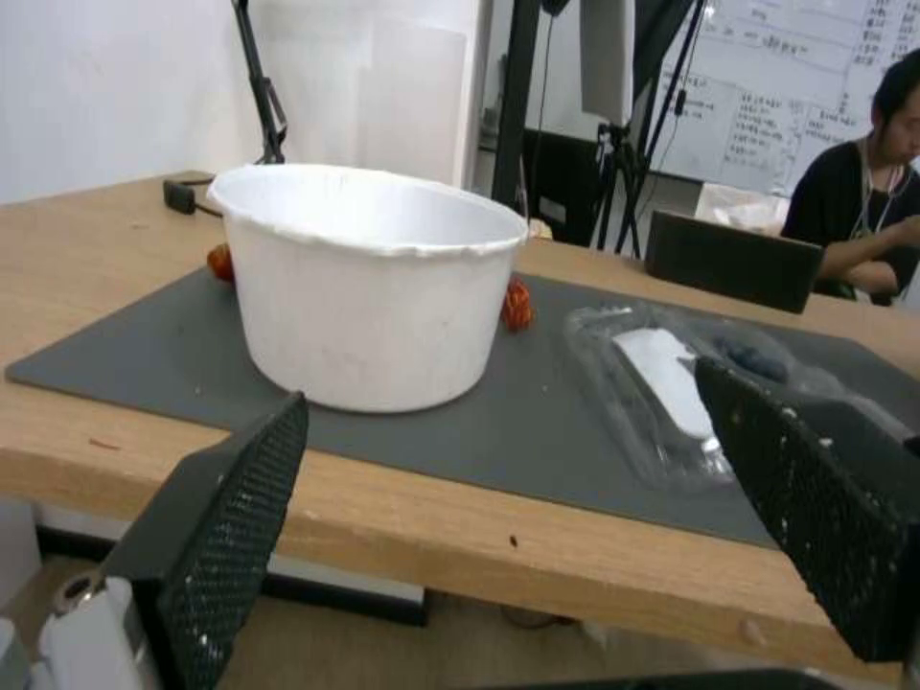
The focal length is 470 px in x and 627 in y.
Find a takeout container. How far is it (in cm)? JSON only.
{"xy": [372, 274], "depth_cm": 25.8}
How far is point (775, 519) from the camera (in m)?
0.091
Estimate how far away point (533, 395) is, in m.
0.357
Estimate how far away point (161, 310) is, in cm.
37.9
